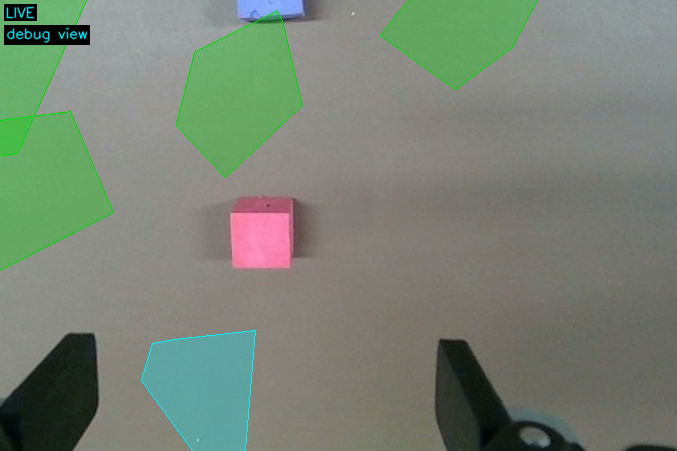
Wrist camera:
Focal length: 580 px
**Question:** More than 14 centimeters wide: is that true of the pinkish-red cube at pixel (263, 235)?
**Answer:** no

